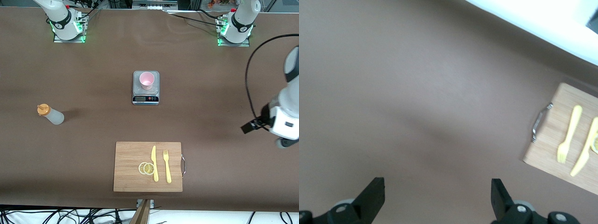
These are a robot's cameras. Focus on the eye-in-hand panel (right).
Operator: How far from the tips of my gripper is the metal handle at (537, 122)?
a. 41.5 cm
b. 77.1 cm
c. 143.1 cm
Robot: a.
